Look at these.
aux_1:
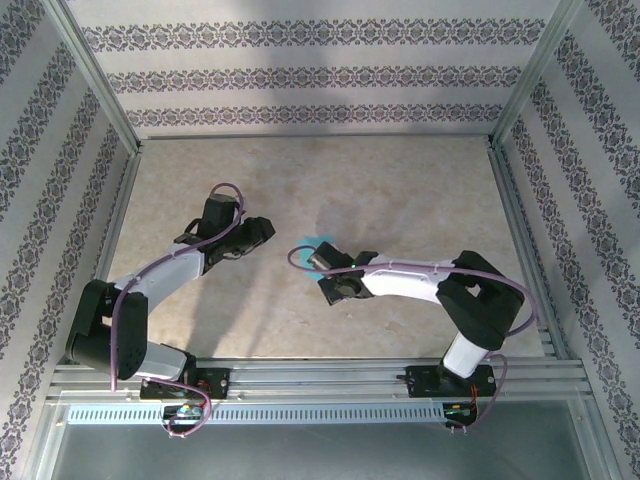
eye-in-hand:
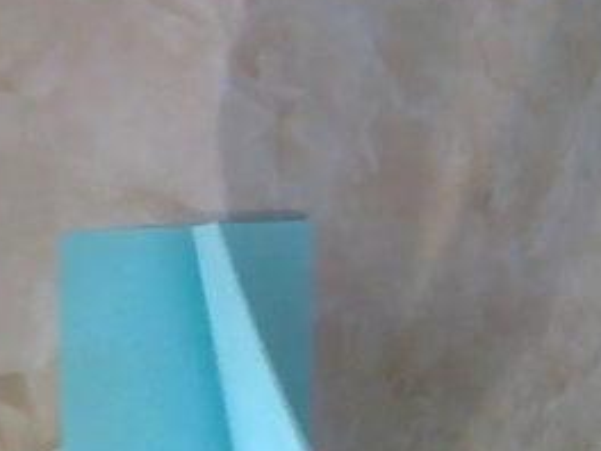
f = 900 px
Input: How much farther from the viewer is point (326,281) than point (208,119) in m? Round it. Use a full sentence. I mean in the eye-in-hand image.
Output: How much farther point (326,281) is than point (208,119) from the camera: 0.05 meters.
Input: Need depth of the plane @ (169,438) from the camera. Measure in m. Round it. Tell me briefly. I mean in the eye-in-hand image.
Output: The depth at the plane @ (169,438) is 0.24 meters.
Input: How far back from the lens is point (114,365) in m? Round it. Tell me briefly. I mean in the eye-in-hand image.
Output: Point (114,365) has a depth from the camera of 0.22 meters.
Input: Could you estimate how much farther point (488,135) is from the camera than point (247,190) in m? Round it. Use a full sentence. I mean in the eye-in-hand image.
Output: From the viewpoint, point (488,135) is farther than point (247,190) by approximately 0.12 meters.
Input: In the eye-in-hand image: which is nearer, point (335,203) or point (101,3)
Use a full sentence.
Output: Between point (101,3) and point (335,203), the nearer to the camera turns out to be point (101,3).
